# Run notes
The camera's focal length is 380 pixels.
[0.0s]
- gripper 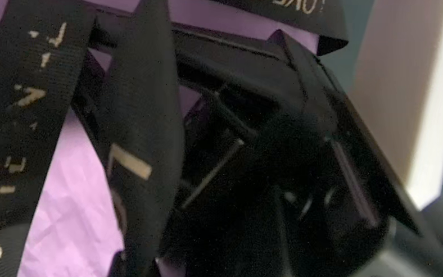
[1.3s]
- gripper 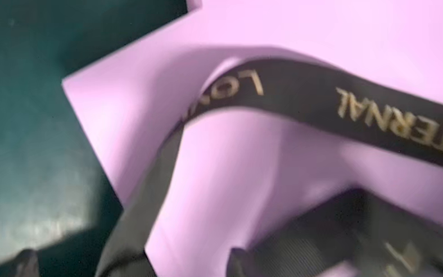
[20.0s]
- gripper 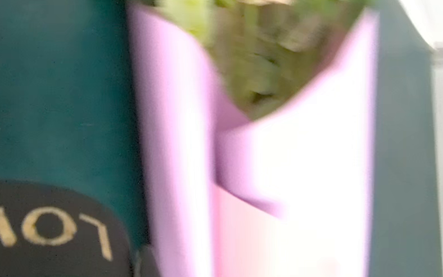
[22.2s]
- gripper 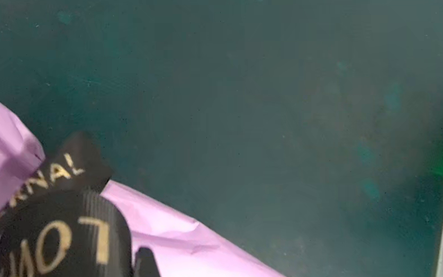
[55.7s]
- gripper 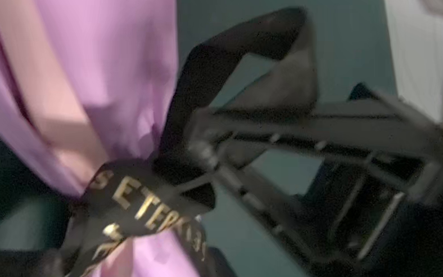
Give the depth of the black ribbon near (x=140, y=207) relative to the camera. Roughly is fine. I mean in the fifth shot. ~165 mm
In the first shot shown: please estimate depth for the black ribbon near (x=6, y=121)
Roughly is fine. ~106 mm
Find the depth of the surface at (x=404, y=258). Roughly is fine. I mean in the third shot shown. ~552 mm
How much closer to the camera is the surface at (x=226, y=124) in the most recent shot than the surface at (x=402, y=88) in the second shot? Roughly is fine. 30 mm
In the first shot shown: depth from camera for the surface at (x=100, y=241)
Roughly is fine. ~166 mm
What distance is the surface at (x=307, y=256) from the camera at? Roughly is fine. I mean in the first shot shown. ~96 mm
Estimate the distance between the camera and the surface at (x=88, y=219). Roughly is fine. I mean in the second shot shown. ~171 mm
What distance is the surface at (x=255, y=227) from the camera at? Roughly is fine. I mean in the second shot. ~180 mm
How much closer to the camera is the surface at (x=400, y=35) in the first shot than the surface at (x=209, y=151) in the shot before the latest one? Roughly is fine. 196 mm
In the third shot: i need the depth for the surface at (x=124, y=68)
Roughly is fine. ~197 mm
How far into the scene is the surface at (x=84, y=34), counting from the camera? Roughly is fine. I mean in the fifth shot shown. ~168 mm
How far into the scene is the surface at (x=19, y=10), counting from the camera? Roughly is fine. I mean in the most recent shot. ~148 mm
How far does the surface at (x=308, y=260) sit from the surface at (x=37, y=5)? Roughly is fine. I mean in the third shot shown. ~165 mm
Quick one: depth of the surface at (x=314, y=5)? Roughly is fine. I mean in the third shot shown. ~269 mm
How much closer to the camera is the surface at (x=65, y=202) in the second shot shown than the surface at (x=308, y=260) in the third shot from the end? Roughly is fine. 31 mm
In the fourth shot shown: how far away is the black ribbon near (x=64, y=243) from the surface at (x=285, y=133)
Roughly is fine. ~276 mm
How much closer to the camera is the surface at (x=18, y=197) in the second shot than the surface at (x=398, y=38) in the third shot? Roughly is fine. 448 mm
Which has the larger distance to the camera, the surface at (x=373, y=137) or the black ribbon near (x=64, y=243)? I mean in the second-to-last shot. the surface at (x=373, y=137)
